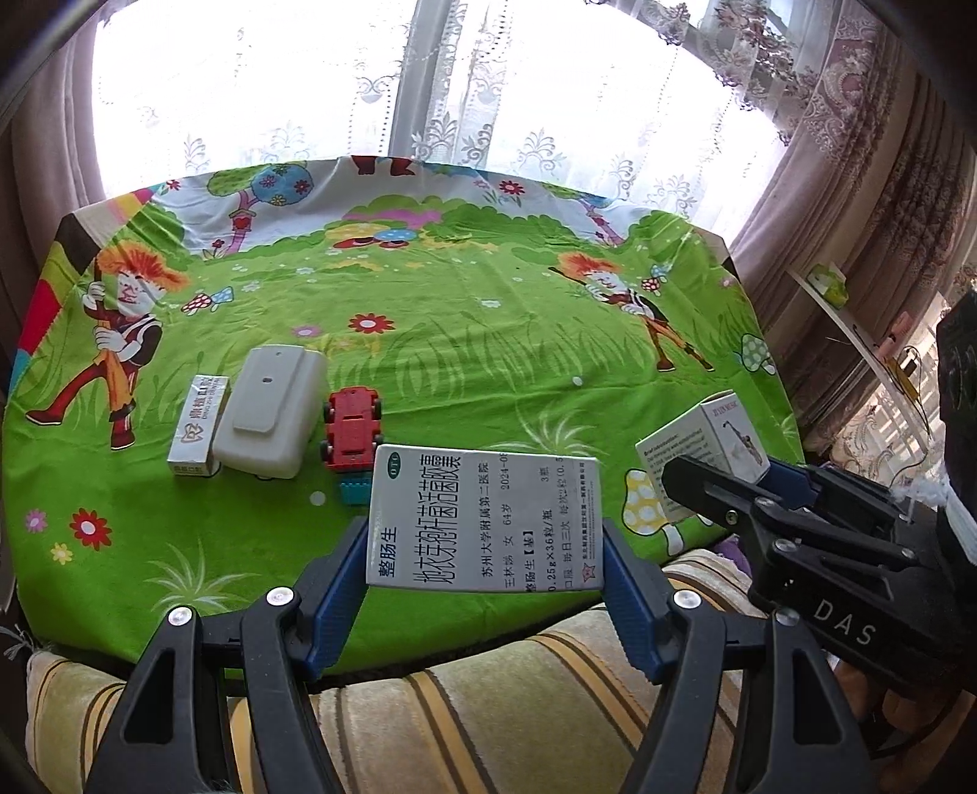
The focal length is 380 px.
Operator: Answer right or left: where is the green cartoon cloth @ 489,317 relative to the small white carton @ 198,428 in the photo?
Robot: right
Operator: Does the green cartoon cloth @ 489,317 lie farther from the camera than the flat white case @ 268,411, or closer to it?
Robot: farther
Operator: Would getting the green cartoon cloth @ 489,317 to the white medicine box @ 482,518 involve moving it closer to the camera or farther from the camera?
Robot: closer
Operator: Is the green cartoon cloth @ 489,317 down or up from the white medicine box @ 482,518, going by the image?
Robot: up
